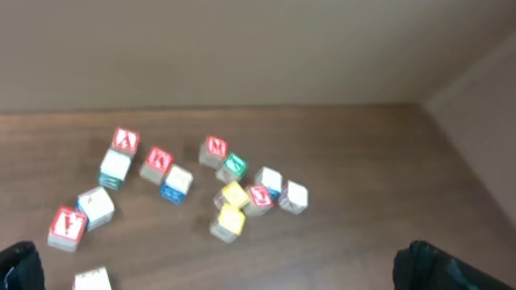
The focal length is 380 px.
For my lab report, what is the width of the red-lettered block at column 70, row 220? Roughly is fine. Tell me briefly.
I'd estimate 32 millimeters.
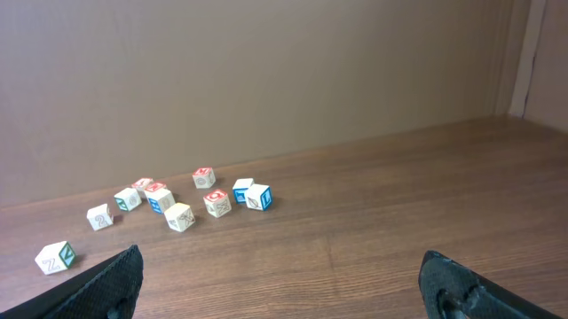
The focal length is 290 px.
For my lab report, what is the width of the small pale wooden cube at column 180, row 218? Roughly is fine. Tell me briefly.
I'd estimate 38 millimeters.
